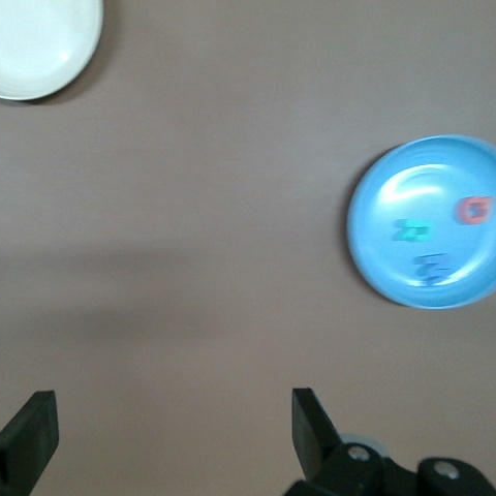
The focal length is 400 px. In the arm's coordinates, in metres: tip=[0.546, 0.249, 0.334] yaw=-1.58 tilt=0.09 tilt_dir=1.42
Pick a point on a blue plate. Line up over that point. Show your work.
Blue plate: at (437, 227)
Where the gripper would land: (214, 269)
Gap right in the image ≈ 0.264 m
Gap up in the image ≈ 0.050 m
Image right, in the arm's axes = (cos(yaw), sin(yaw)) = (cos(-1.58), sin(-1.58)) = (-0.009, -1.000)
Image up, in the arm's axes = (-sin(yaw), cos(yaw)) = (1.000, -0.009)
Move = gap right × image right + gap up × image up = 0.264 × (-0.009, -1.000) + 0.050 × (1.000, -0.009) = (0.048, -0.264) m
New position = tip + move = (0.546, 0.249) + (0.048, -0.264) = (0.594, -0.015) m
Length of the move = √(0.048² + (-0.264)²) = 0.268 m
Lined up before the move (within 0.02 m)? 0.268 ≥ 0.02, so no
